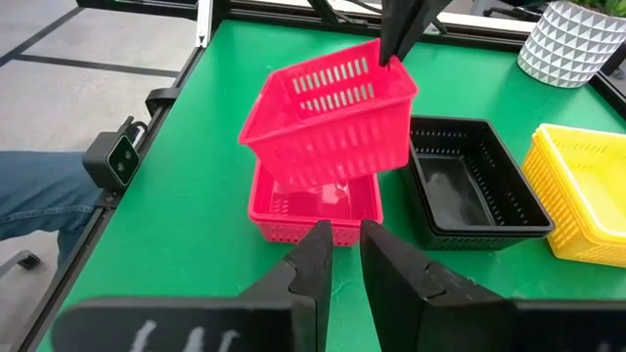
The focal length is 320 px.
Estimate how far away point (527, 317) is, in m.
0.035
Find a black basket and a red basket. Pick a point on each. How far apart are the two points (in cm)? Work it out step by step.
Black basket: pixel (471, 186), depth: about 37.4 cm
Red basket: pixel (313, 207), depth: about 33.7 cm
Gap across the image: about 18.9 cm
Depth gap = 37.4 - 33.7 = 3.7 cm
Straight-line distance = sqrt(gap across the image^2 + depth gap^2) = sqrt(18.9^2 + 3.7^2) = 19.3 cm
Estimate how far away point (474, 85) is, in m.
0.541
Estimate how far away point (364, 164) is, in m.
0.214
